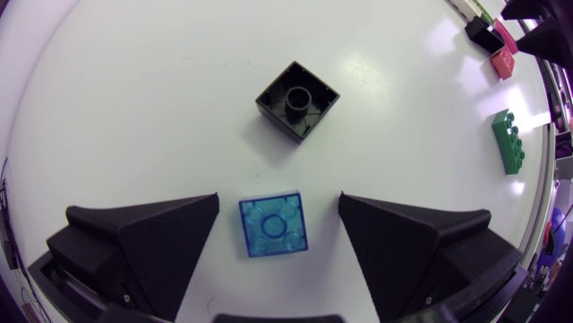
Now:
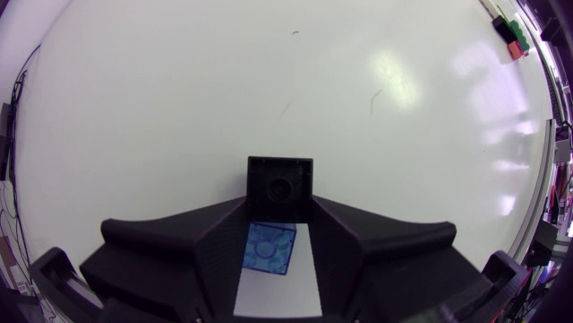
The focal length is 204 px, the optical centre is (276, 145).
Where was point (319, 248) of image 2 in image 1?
on the gripper
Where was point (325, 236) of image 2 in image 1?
on the gripper
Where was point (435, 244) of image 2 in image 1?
on the gripper
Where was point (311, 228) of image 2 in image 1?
on the gripper
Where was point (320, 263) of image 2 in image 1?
on the gripper
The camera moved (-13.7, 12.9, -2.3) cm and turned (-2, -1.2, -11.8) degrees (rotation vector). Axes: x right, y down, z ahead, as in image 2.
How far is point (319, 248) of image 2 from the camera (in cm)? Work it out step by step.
In image 1: it moves with the camera, so can't triangulate
Estimated depth ~ 8.0 cm
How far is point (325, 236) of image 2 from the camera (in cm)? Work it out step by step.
In image 1: it moves with the camera, so can't triangulate
Estimated depth ~ 7.3 cm
